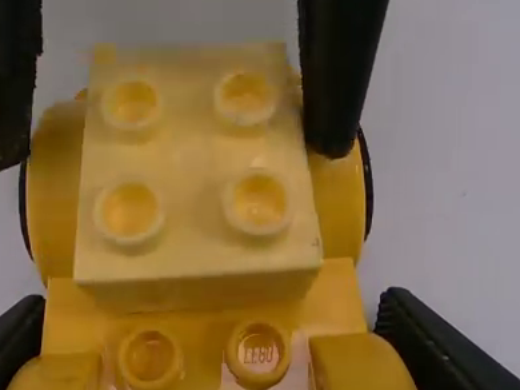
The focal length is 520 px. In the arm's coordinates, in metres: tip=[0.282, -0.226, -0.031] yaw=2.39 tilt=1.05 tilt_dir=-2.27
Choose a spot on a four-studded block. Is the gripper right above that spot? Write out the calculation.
Four-studded block: pixel (198, 209)
Spot straight below the gripper: (215, 322)
Error right in the picture ≈ 0.000 m
Error up in the picture ≈ 0.009 m
Picture right, in the arm's axes = (cos(yaw), sin(yaw)) = (cos(2.39), sin(2.39)) = (-0.731, 0.683)
Picture up, in the arm's axes = (-sin(yaw), cos(yaw)) = (-0.683, -0.731)
Move = error right × picture right + error up × picture up = 0.000 × (-0.731, 0.683) + 0.009 × (-0.683, -0.731) = (-0.006, -0.007) m
Target = tip + move = (0.282, -0.226) + (-0.006, -0.007) = (0.276, -0.233) m
Length of the move = √((-0.006)² + (-0.007)²) = 0.009 m
Lined up (within 0.02 m)? 0.009 < 0.02, so yes
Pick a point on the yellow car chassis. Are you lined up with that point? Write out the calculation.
Yellow car chassis: pixel (342, 303)
Spot straight below the gripper: (215, 322)
Error right in the picture ≈ 0.022 m
Error up in the picture ≈ 0.000 m
Picture right, in the arm's axes = (cos(yaw), sin(yaw)) = (cos(2.39), sin(2.39)) = (-0.731, 0.683)
Picture up, in the arm's axes = (-sin(yaw), cos(yaw)) = (-0.683, -0.731)
Move = error right × picture right + error up × picture up = 0.022 × (-0.731, 0.683) + 0.000 × (-0.683, -0.731) = (-0.016, 0.015) m
Target = tip + move = (0.282, -0.226) + (-0.016, 0.015) = (0.266, -0.211) m
Length of the move = √((-0.016)² + 0.015²) = 0.022 m
Lined up (within 0.02 m)? 0.022 ≥ 0.02, so no
